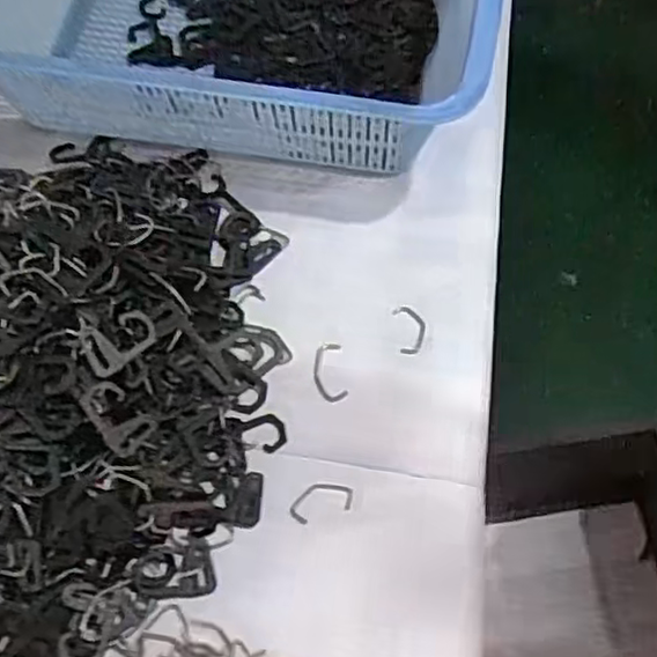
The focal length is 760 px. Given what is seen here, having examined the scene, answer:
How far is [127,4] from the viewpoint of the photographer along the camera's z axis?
608 millimetres

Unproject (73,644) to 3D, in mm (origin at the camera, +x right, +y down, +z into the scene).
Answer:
(-132, 165, 401)

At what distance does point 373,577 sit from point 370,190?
0.868 feet

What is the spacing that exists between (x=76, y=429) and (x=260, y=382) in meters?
0.111

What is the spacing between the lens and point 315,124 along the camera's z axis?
49.7 cm

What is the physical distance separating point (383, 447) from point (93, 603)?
18.2 centimetres

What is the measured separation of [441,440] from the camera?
463mm

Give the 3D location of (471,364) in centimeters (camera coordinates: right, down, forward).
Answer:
(9.2, 2.4, 48.3)

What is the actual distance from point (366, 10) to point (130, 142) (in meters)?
0.215

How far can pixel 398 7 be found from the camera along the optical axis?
0.607 meters

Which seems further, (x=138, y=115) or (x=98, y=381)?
(x=138, y=115)

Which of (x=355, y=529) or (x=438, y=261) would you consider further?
(x=438, y=261)

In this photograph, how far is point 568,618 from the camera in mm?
613

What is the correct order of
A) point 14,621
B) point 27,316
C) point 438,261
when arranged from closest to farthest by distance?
point 14,621
point 27,316
point 438,261

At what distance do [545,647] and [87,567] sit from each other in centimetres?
38.3

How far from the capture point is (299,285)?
509 mm

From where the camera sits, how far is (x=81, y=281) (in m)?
0.454

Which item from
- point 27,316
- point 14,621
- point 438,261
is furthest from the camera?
point 438,261

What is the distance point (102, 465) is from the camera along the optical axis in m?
0.419

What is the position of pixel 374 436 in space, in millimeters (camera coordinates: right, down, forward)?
(29, 67, 464)

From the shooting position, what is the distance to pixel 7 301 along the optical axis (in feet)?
1.471

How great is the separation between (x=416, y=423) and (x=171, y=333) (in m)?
0.157

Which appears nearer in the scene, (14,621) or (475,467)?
(14,621)
